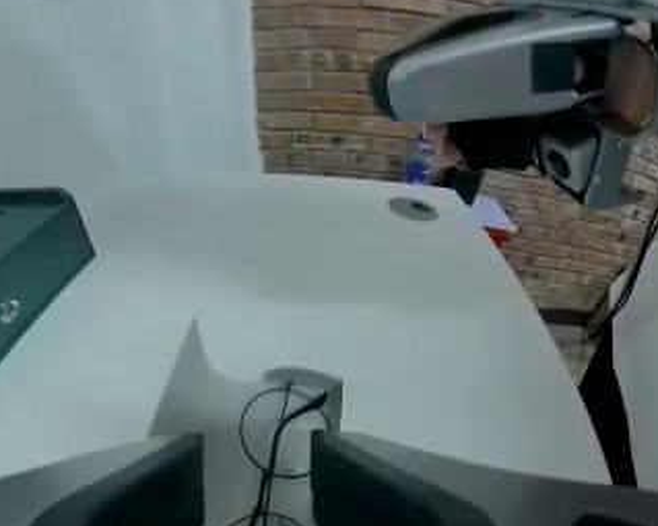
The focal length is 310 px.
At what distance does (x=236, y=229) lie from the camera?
35.3 cm

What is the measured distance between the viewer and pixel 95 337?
0.201 m

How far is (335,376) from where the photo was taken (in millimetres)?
192

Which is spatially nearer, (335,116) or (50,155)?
(50,155)

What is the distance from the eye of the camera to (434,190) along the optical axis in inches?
19.98

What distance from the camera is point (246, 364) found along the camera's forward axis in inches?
8.12

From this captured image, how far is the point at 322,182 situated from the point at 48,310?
16.05 inches

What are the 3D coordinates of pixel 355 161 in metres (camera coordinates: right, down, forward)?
(0.096, -0.339, 1.044)

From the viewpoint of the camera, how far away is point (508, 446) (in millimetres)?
176

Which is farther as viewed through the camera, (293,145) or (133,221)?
(293,145)

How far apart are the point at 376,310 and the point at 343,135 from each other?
85.3 centimetres

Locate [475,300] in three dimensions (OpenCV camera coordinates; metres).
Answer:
(0.140, 0.034, 0.292)

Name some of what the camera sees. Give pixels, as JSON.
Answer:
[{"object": "glasses", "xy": [269, 522]}]

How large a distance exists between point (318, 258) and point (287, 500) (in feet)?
0.737

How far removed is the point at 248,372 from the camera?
0.201m

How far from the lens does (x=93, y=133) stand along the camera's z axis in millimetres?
427

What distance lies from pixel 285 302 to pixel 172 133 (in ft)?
2.349

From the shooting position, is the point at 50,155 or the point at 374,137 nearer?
the point at 50,155
